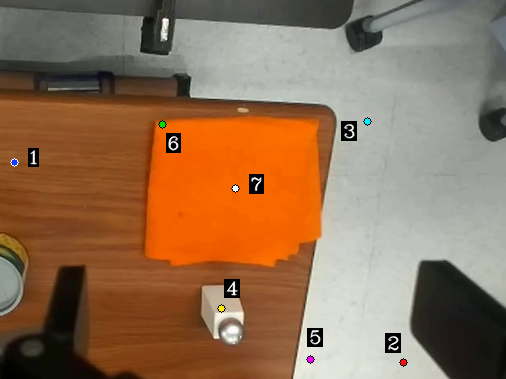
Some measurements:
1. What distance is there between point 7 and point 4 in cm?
A string stretched from point 7 to point 4 would measure 12.1 cm.
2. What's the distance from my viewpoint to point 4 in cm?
The distance from the camera to point 4 is 60.7 cm.
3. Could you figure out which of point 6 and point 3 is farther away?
Depth comparison of point 6 and point 3: the farther is point 3.
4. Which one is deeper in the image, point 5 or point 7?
From the camera's viewpoint, the farther of point 7 and point 5 is point 5.
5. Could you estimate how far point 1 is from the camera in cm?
Point 1 sits 55.4 cm from the camera.
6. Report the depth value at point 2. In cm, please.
The camera is separated from point 2 by 168.6 cm.
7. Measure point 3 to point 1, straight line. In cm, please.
The distance of point 3 from point 1 is about 102.1 cm.
